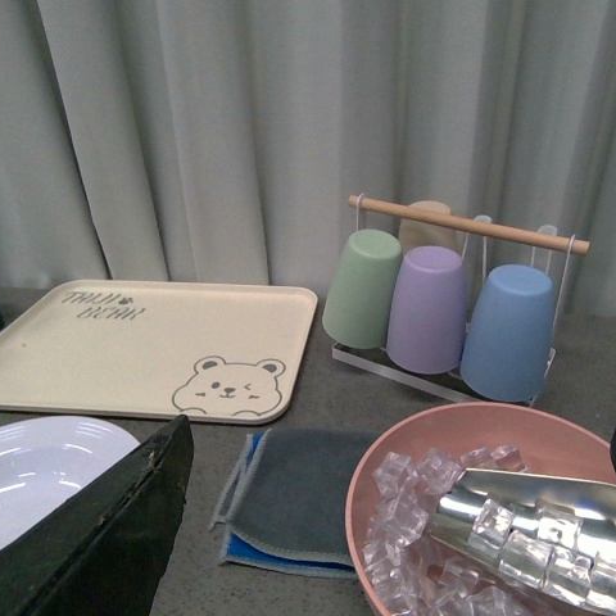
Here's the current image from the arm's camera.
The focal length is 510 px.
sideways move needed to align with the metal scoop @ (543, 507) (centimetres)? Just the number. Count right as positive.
11.2
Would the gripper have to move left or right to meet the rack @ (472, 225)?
right
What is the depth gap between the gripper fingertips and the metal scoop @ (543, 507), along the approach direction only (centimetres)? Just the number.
13.9
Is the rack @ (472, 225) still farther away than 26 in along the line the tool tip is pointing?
Nope
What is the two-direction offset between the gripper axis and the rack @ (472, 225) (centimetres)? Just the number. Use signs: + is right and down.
(11.4, 11.0)
